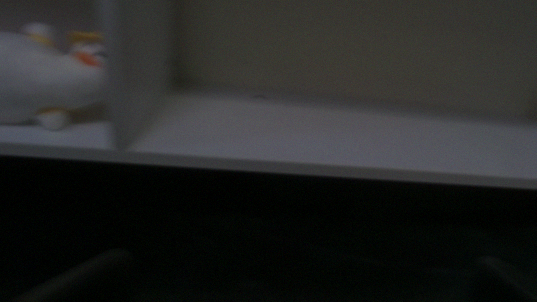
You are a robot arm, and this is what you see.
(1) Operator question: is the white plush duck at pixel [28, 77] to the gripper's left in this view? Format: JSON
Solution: {"result": true}
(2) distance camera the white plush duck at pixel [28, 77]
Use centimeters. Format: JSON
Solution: {"result_cm": 29.1}
